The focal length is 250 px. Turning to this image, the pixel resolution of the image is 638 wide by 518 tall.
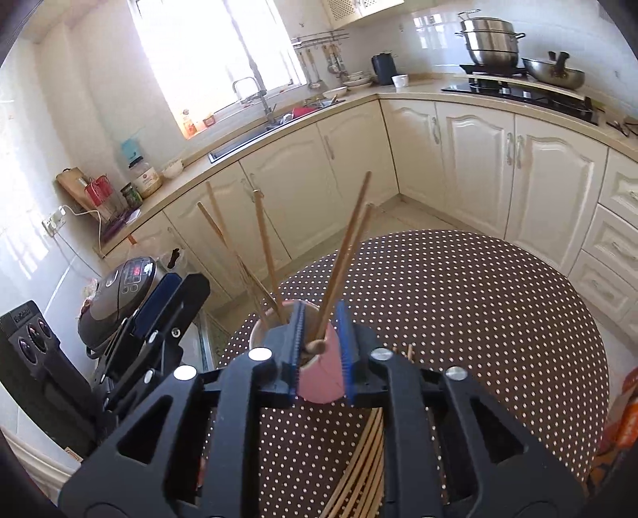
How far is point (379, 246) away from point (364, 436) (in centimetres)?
30.1

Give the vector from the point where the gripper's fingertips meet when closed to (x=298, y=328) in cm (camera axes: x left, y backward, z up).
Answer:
(1.0, 3.1, 0.3)

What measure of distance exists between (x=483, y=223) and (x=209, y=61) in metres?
1.989

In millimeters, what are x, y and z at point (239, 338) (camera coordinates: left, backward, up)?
(131, -362, -148)

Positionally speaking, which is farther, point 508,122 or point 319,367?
point 508,122

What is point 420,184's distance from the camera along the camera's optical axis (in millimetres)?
1368

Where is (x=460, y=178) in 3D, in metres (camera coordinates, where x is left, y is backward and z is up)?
(-0.697, -1.053, 0.343)

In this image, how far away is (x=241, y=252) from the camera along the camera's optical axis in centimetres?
125.9

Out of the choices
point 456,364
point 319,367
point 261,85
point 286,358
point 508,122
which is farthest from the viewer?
point 261,85

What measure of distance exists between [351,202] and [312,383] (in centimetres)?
132.3

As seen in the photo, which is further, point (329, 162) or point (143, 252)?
point (329, 162)

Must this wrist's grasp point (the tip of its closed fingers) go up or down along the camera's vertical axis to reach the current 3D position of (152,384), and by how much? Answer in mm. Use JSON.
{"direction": "down", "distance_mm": 19}

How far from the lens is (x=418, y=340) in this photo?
10.71 inches

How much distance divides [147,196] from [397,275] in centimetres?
145.1

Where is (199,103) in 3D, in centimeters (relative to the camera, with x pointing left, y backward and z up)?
(82.2, -131.4, 97.5)

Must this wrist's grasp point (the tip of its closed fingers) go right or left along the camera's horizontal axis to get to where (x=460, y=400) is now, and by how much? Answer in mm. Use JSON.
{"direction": "right", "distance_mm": 40}

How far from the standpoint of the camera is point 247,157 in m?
1.054

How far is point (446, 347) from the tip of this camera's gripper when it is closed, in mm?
210

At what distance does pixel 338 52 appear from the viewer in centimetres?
145.7

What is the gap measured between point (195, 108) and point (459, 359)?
1.823 metres

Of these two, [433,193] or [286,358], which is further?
[433,193]

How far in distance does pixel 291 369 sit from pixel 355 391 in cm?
2.3

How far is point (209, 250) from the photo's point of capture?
45.75 inches

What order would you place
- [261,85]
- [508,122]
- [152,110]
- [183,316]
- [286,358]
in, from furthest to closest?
[261,85] > [152,110] > [508,122] > [183,316] > [286,358]

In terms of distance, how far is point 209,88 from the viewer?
130.4 cm

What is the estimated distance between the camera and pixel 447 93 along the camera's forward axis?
2.696 feet

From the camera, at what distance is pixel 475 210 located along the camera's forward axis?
1.074 m
